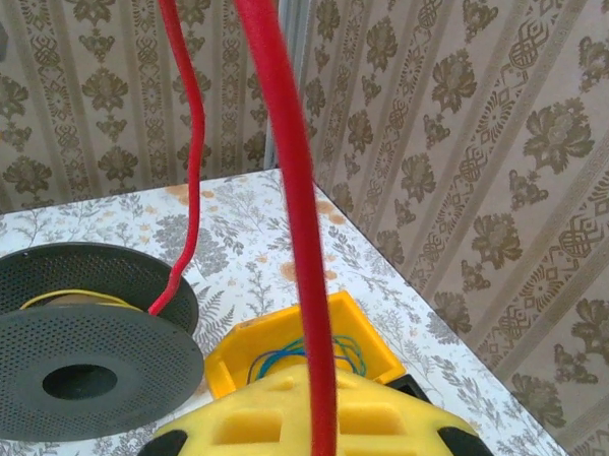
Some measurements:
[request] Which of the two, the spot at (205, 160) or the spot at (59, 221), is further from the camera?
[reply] The spot at (205, 160).
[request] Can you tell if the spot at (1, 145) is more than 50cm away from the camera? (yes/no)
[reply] Yes.
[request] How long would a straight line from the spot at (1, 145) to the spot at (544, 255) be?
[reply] 77.5cm.
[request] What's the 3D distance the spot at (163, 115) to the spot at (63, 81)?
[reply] 15.9cm.
